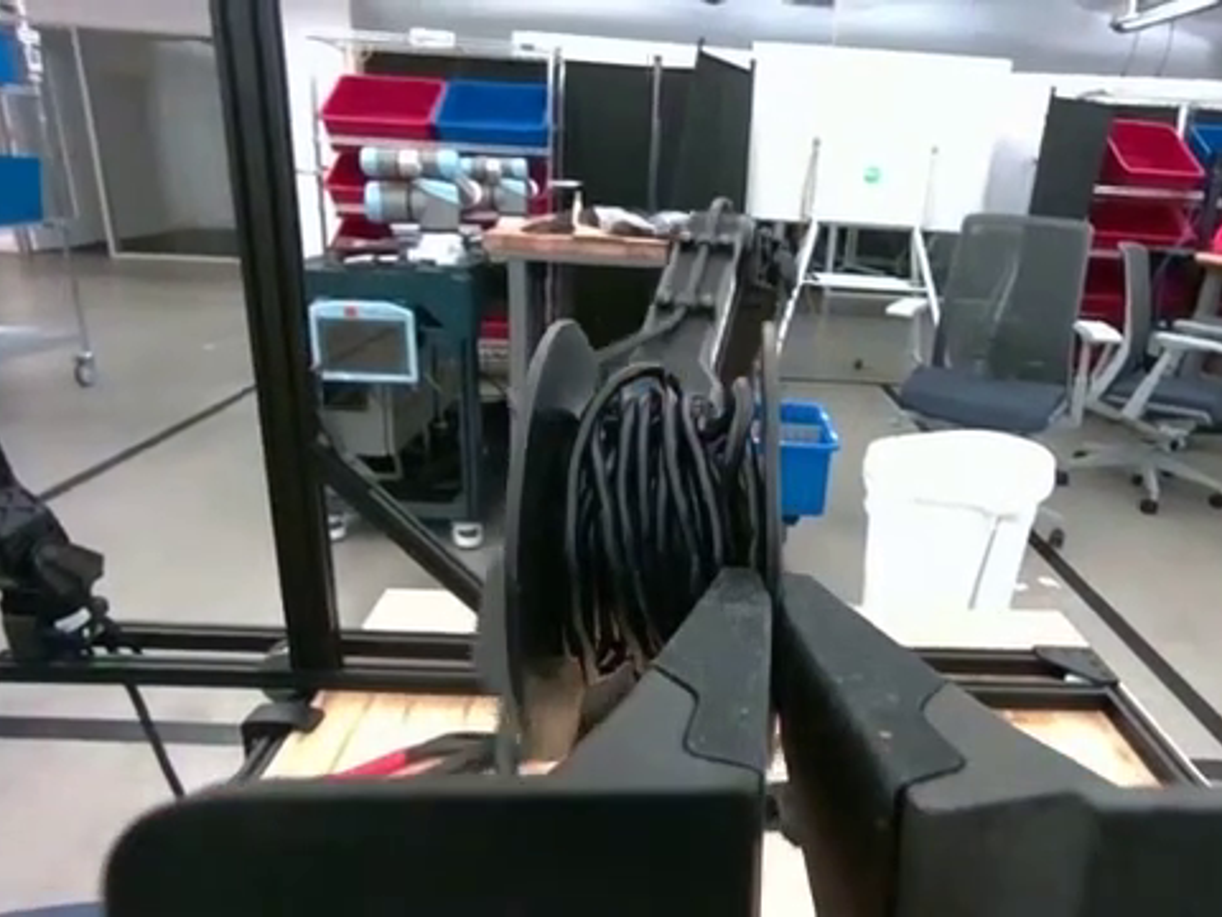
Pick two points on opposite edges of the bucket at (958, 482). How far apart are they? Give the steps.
Real size ~ 36.7 cm
Edges: (868, 527), (1028, 530)
Size in the image = sqrt((1028 - 868)**2 + (530 - 527)**2) = 160 px
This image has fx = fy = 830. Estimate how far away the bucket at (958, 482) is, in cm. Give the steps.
Distance from the camera = focal length * real size / size in the image = 830 * 36.7 / 160 = 190.4 cm
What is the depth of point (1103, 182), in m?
4.340
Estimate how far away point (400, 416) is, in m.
2.702
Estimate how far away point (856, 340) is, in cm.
546.0
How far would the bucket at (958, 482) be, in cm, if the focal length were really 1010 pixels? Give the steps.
Distance from the camera = focal length * real size / size in the image = 1010 * 36.7 / 160 = 231.7 cm
